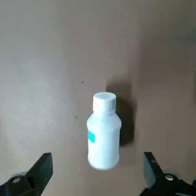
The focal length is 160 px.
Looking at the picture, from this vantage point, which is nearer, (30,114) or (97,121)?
(97,121)

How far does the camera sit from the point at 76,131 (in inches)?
9.89

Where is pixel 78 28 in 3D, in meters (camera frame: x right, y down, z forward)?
(-0.024, -0.085, 0.195)

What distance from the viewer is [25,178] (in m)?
0.102

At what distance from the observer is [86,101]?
229mm

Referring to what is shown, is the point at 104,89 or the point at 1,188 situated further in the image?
the point at 104,89

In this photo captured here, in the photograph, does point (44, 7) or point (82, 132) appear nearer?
point (44, 7)

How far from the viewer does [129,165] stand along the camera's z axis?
0.256m

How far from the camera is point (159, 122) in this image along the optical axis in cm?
21.8

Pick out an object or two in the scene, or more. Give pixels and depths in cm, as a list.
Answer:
- disinfectant [104, 141]: 20.0 cm

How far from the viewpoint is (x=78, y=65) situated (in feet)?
0.697

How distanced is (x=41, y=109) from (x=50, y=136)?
50 mm

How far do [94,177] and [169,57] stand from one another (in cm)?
23.0

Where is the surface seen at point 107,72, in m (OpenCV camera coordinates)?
(0.013, -0.034, 0.208)

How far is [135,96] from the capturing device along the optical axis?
213 mm

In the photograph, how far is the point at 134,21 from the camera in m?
0.180

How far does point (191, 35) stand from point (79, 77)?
146 mm

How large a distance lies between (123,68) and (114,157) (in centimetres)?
12.0
